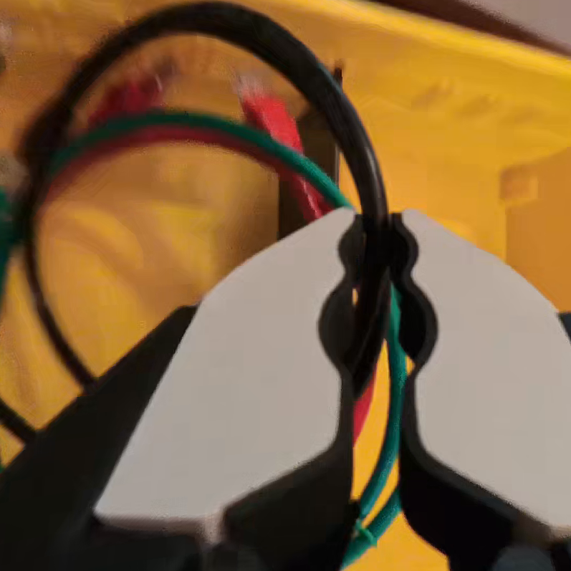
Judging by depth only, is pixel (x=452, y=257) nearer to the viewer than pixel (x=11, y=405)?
yes
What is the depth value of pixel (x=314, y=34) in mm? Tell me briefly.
Roughly 188mm.
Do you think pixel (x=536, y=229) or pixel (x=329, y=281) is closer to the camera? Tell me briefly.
Pixel (x=329, y=281), it seems.
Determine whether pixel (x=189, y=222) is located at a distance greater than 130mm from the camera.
yes
